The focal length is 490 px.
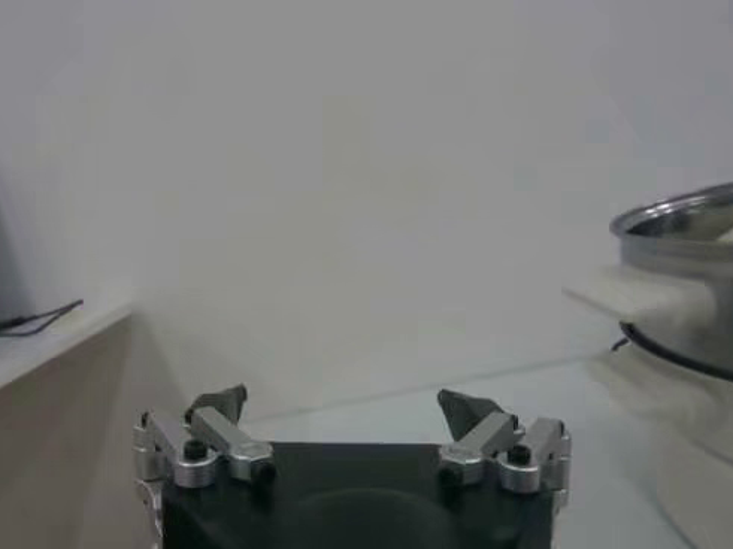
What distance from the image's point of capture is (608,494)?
0.406 meters

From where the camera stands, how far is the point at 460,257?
63.9 centimetres

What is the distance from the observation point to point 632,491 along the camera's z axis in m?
0.405

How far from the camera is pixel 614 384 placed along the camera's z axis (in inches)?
12.57

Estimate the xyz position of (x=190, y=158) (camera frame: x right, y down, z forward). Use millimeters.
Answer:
(-233, -153, 631)

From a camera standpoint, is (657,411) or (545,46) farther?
(545,46)

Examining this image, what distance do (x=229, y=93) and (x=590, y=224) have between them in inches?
18.99

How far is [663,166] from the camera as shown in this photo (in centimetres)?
61.7

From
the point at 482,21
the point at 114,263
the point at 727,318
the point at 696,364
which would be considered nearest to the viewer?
the point at 727,318

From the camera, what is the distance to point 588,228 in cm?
63.0

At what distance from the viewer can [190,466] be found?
141 millimetres

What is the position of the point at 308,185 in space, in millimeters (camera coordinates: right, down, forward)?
(-76, -114, 631)

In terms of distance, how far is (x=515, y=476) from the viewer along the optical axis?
14.7 cm

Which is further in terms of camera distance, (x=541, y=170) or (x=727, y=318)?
(x=541, y=170)

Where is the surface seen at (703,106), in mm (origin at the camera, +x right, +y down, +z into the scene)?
(394, -197, 608)

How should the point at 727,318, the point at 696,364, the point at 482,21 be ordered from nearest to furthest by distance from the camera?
the point at 727,318 < the point at 696,364 < the point at 482,21

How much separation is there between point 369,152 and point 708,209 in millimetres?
358

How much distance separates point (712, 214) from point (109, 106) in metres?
0.671

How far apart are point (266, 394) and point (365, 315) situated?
18.0 centimetres

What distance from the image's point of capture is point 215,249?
649 mm

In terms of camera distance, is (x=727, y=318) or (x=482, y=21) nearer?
(x=727, y=318)

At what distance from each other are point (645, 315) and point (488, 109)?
407 mm

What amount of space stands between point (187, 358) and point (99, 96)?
0.374 m
